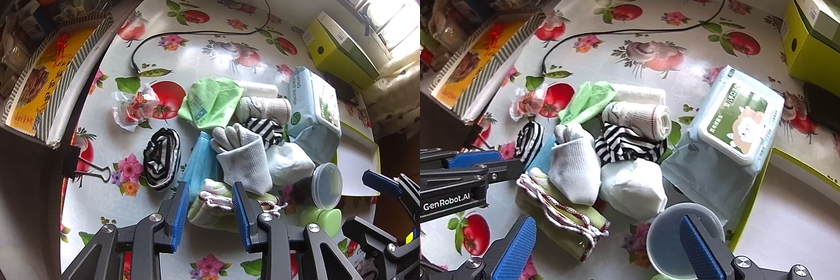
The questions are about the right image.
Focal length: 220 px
For the grey glove seen at 574,172, is its width over 11cm? True or false? False
What's the depth of the rolled white sock seen at 639,118 in this frame (centimetres)? Use a full sentence. From where the picture was taken, the rolled white sock seen at 639,118 is about 23.9cm away.
How far from the camera would you say the grey glove seen at 574,172 is (centimetres)? Use a full sentence. The grey glove seen at 574,172 appears at a camera distance of 22.3cm.
What length does the grey glove seen at 574,172 have (centimetres)? Use a full sentence. The real-world length of the grey glove seen at 574,172 comes to approximately 7.9cm.
